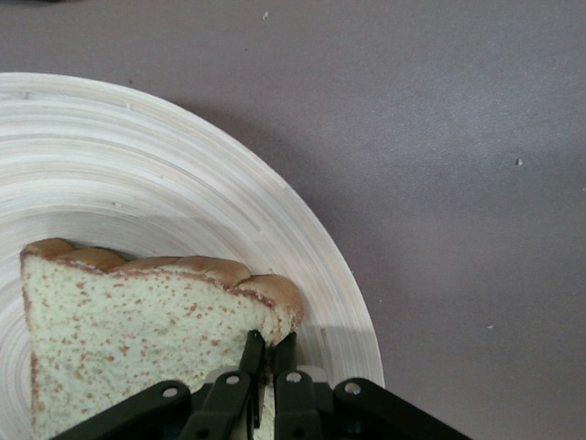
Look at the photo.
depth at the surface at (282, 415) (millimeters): 92
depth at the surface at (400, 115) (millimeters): 180
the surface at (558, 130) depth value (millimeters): 178
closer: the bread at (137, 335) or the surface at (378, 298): bread at (137, 335)
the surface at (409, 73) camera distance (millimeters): 177
